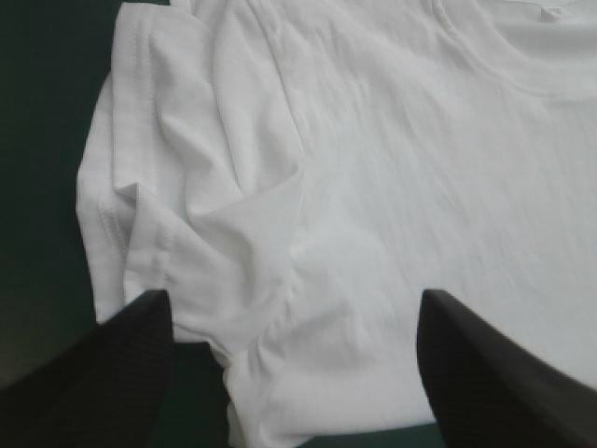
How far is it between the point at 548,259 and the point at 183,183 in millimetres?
203

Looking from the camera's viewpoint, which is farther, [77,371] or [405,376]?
[405,376]

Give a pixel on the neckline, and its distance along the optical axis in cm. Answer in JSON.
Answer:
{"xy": [504, 56], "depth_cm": 27.6}

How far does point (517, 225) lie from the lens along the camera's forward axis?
25.9 centimetres

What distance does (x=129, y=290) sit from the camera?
0.213 metres

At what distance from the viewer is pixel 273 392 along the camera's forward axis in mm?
213

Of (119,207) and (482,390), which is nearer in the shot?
(482,390)

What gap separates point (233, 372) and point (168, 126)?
0.121 m

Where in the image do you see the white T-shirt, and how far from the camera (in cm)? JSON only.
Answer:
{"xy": [401, 159], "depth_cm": 25.4}

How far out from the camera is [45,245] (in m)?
0.218

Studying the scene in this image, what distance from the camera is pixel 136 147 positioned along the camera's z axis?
0.230 m

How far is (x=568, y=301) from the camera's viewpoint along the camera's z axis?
10.07 inches

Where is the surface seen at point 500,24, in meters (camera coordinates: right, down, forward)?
(0.123, -0.105, 0.278)

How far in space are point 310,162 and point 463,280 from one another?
10.3cm

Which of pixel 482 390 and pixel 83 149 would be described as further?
pixel 83 149

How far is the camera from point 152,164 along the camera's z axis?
9.09 inches

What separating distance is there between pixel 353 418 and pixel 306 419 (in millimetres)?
23

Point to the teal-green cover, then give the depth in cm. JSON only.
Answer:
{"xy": [47, 140], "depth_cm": 22.7}

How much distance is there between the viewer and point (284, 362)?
0.712ft

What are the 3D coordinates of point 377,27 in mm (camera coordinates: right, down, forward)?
(47, -99, 265)
